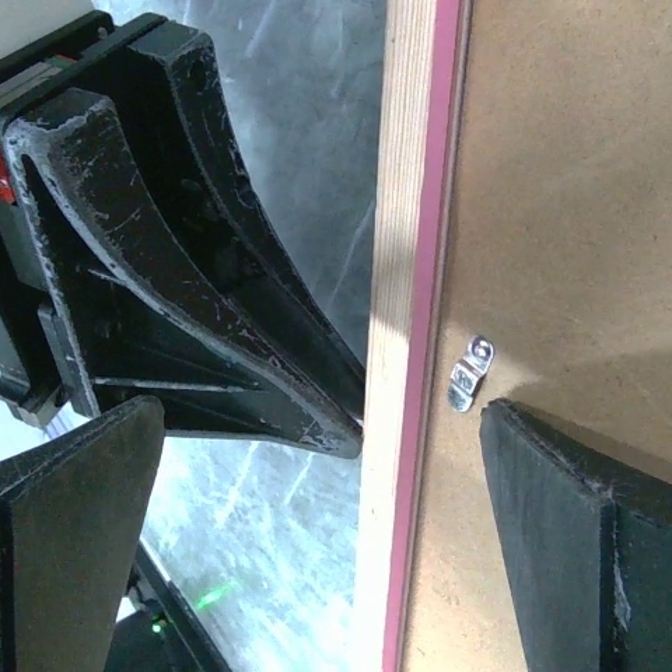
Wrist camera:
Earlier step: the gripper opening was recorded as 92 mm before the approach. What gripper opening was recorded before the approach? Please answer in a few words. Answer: 92 mm
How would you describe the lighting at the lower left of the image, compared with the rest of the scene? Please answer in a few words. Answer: Very bright and overexposed
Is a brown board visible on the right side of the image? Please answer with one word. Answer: Yes
By how much should the gripper move forward to bring its tips level with the metal turn clip at pixel x=471, y=373 (cm)? Use a full sentence. Answer: The metal turn clip at pixel x=471, y=373 lies ahead of the gripper tips, along the gripper axis, by 1.1 cm.
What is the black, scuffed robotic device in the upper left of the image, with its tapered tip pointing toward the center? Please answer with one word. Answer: Gripper
